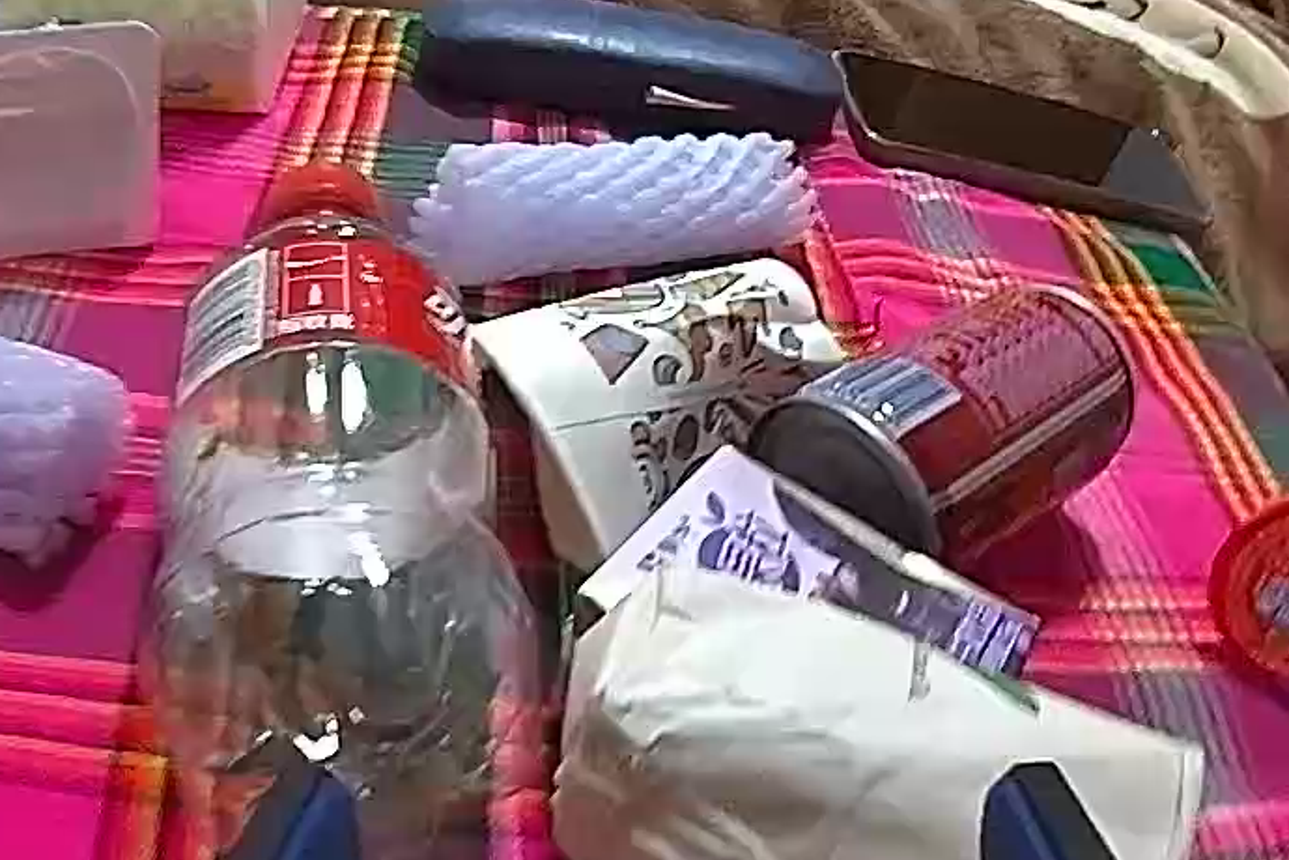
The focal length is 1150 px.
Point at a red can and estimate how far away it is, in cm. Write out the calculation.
Location: (974, 406)
Edges: (899, 347), (1022, 529)
Apparent span = sqrt((1022 - 899)**2 + (529 - 347)**2) = 220 px
Actual span ~ 4.4 cm
Depth = focal length * actual span / apparent span = 1150 * 4.4 / 220 = 23.0 cm
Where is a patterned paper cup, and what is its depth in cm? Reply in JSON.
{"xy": [656, 369], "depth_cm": 23.2}
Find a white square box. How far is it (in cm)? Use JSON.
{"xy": [49, 135], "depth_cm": 25.0}
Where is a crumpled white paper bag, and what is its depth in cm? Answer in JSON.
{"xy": [843, 761], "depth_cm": 13.9}
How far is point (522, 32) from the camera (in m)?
0.359
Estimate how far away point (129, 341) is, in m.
0.251
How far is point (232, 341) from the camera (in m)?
0.180
